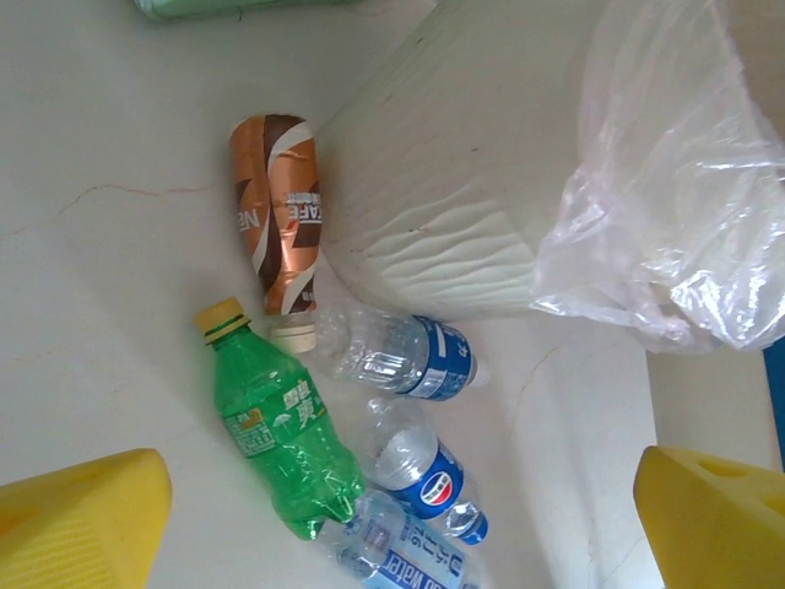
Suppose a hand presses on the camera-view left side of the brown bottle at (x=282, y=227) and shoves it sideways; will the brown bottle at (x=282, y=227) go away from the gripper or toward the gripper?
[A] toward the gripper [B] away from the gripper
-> [A] toward the gripper
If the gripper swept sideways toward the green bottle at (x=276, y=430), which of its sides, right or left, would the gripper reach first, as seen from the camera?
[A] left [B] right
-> [B] right
